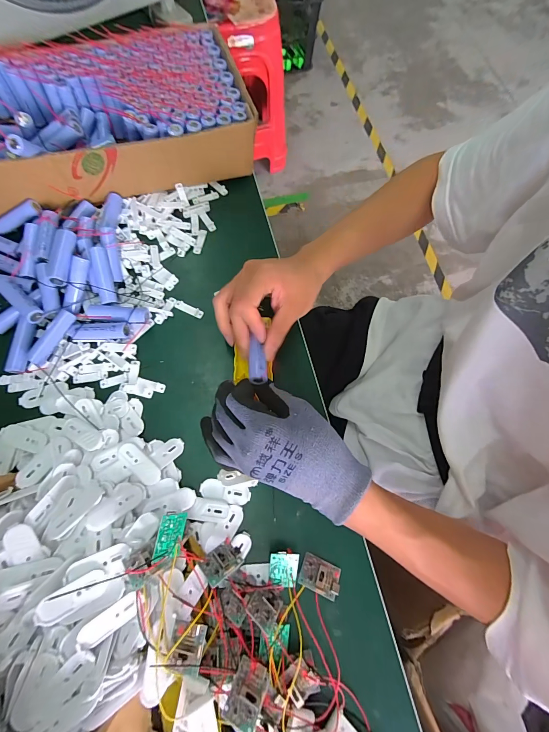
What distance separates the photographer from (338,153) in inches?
55.74

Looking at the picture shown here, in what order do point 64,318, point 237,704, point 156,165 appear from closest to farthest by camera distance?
point 237,704
point 64,318
point 156,165

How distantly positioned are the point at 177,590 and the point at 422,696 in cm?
46.9

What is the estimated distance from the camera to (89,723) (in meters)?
0.216

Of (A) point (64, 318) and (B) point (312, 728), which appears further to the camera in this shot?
(A) point (64, 318)

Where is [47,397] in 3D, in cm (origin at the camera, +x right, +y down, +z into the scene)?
(-24.6, 3.3, 31.8)

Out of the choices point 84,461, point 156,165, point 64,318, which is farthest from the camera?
point 156,165

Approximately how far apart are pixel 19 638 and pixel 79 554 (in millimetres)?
60

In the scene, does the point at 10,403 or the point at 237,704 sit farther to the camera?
the point at 10,403

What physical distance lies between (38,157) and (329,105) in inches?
67.25

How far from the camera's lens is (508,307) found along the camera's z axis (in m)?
0.263

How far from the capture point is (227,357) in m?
0.354

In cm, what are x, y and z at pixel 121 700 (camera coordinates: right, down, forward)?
(-11.1, 23.8, 22.7)

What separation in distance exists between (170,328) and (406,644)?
58.4 centimetres

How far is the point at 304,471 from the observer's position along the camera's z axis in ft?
0.847

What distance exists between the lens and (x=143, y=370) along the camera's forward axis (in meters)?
0.340

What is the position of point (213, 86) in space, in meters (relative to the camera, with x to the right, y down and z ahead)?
(-0.079, -0.356, 0.366)

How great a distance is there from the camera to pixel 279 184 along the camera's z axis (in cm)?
134.8

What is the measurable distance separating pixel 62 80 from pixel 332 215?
3.891ft

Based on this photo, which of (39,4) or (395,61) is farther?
(395,61)

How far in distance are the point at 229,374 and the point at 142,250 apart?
0.197 metres

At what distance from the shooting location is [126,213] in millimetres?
382

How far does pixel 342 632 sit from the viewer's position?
299 millimetres
